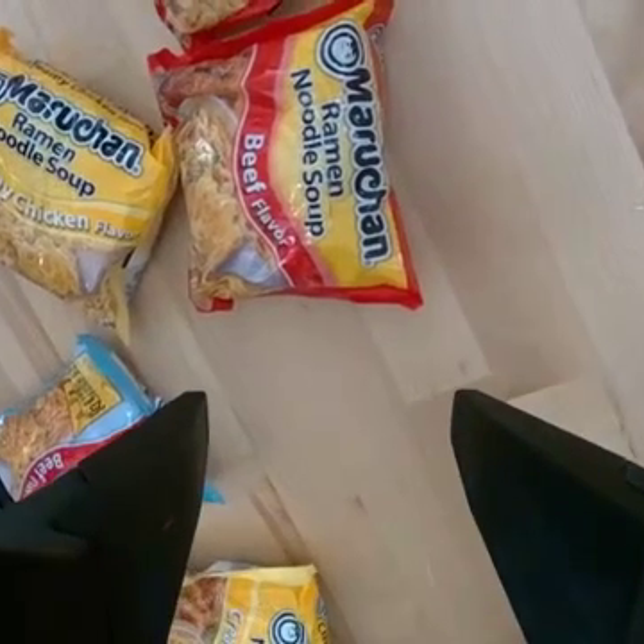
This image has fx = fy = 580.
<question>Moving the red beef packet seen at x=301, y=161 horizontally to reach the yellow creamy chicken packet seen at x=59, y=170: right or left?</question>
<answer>left</answer>
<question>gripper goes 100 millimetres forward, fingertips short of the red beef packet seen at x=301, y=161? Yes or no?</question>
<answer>Yes.</answer>
